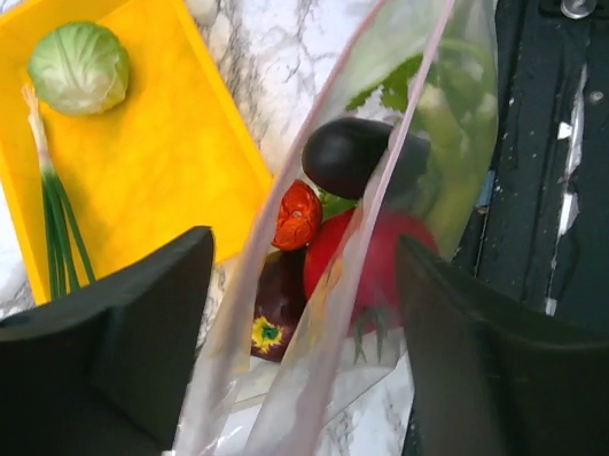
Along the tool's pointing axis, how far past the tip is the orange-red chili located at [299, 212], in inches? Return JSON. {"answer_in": 2.7}
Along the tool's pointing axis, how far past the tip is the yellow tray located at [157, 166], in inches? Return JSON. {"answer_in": 9.8}
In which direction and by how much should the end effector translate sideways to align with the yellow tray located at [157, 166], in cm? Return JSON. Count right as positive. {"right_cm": -16.9}
